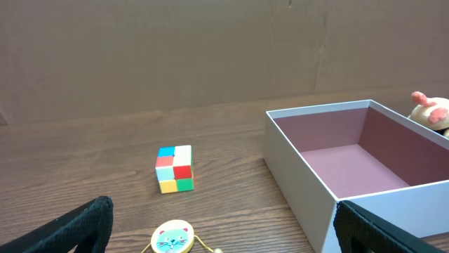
How far should the hand move laterally to line up with the box @ (x=348, y=152)?
right by 22.3 cm
Before grasping the cube @ (x=173, y=161), should you move the gripper right? Reply YES or NO.
NO
Would the cube @ (x=173, y=161) remain out ahead of the end effector after it moves 10 cm forward? Reply YES or NO.
YES
Moving forward 40 cm along where it's aimed, does the hand stay short of the box @ (x=348, y=152)? Reply YES or NO.
NO
